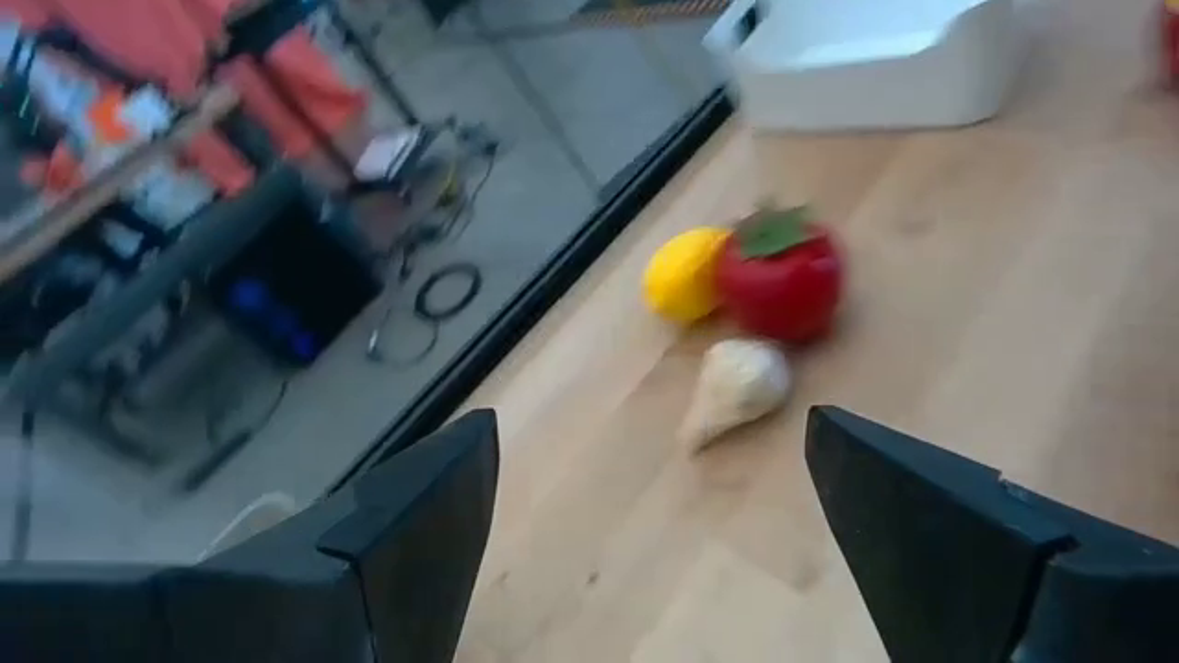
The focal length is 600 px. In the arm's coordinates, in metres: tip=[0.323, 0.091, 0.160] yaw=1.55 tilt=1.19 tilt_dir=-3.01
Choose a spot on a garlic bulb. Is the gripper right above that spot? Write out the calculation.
Garlic bulb: pixel (743, 387)
Going straight down, the gripper lands: below the picture
Gap right in the picture ≈ 0.011 m
Gap up in the picture ≈ 0.122 m
Picture right, in the arm's axes = (cos(yaw), sin(yaw)) = (cos(1.55), sin(1.55)) = (0.021, 1.000)
Picture up, in the arm's axes = (-sin(yaw), cos(yaw)) = (-1.000, 0.021)
Move = gap right · picture right + gap up · picture up = 0.011 · (0.021, 1.000) + 0.122 · (-1.000, 0.021) = (-0.122, 0.014) m
New position = tip + move = (0.323, 0.091) + (-0.122, 0.014) = (0.201, 0.105) m
Distance to move = √((-0.122)² + 0.014²) = 0.123 m
Lined up (within 0.02 m)? 0.123 ≥ 0.02, so no
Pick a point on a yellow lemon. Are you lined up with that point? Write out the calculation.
Yellow lemon: pixel (677, 277)
Going straight down, the gripper lands: below the picture
Gap right in the picture ≈ -0.009 m
Gap up in the picture ≈ 0.207 m
Picture right, in the arm's axes = (cos(yaw), sin(yaw)) = (cos(1.55), sin(1.55)) = (0.021, 1.000)
Picture up, in the arm's axes = (-sin(yaw), cos(yaw)) = (-1.000, 0.021)
Move = gap right · picture right + gap up · picture up = -0.009 · (0.021, 1.000) + 0.207 · (-1.000, 0.021) = (-0.207, -0.005) m
New position = tip + move = (0.323, 0.091) + (-0.207, -0.005) = (0.116, 0.086) m
Distance to move = √((-0.207)² + (-0.005)²) = 0.207 m
Lined up (within 0.02 m)? 0.207 ≥ 0.02, so no
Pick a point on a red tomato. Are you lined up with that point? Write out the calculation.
Red tomato: pixel (776, 288)
Going straight down, the gripper lands: below the picture
Gap right in the picture ≈ 0.040 m
Gap up in the picture ≈ 0.163 m
Picture right, in the arm's axes = (cos(yaw), sin(yaw)) = (cos(1.55), sin(1.55)) = (0.021, 1.000)
Picture up, in the arm's axes = (-sin(yaw), cos(yaw)) = (-1.000, 0.021)
Move = gap right · picture right + gap up · picture up = 0.040 · (0.021, 1.000) + 0.163 · (-1.000, 0.021) = (-0.162, 0.043) m
New position = tip + move = (0.323, 0.091) + (-0.162, 0.043) = (0.161, 0.134) m
Distance to move = √((-0.162)² + 0.043²) = 0.168 m
Lined up (within 0.02 m)? 0.168 ≥ 0.02, so no
